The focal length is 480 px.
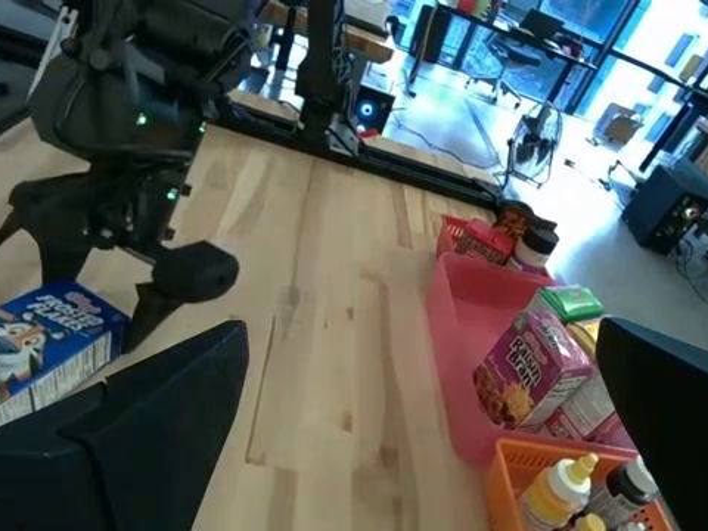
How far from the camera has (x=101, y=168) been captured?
0.351 m

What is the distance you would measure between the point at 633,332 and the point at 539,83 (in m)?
4.764

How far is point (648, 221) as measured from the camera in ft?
10.573

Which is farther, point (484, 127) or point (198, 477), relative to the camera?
point (484, 127)

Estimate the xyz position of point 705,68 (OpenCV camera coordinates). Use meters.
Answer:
(2.786, -1.561, 3.560)

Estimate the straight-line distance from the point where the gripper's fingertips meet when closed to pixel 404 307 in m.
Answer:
0.487

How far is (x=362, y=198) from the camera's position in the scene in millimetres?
773

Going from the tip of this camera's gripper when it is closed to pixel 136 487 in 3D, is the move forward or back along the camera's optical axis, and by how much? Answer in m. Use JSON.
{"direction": "back", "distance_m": 0.038}

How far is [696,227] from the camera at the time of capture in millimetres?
3260

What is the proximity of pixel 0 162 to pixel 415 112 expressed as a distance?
3.311 meters

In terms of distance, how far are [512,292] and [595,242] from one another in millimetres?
2758

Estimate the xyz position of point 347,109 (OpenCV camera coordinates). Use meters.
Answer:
(-0.010, -0.262, 0.808)

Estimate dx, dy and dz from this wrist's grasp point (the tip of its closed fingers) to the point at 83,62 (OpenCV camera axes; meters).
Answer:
(-0.178, -0.138, 0.185)

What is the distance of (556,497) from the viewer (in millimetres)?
342

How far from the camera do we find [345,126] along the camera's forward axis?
86.2cm

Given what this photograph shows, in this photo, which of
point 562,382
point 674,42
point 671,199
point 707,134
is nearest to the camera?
point 562,382

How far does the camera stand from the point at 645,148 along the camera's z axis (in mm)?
4595

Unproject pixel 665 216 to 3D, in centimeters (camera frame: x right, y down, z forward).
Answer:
(212.2, -33.7, 309.8)

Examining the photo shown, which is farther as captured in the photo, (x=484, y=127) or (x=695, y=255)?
(x=484, y=127)

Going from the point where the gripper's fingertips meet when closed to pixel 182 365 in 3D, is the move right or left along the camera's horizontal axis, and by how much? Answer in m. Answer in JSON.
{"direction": "left", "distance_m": 0.047}

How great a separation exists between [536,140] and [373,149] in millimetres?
2851

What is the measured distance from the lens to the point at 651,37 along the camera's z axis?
4281 millimetres

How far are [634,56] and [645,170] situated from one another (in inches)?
44.76

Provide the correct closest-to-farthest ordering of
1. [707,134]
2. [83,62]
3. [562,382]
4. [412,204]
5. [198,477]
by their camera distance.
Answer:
[198,477]
[83,62]
[562,382]
[412,204]
[707,134]

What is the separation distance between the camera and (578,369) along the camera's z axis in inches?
15.94

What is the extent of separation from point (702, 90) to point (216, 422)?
15.300 feet

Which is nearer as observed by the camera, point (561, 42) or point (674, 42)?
point (561, 42)
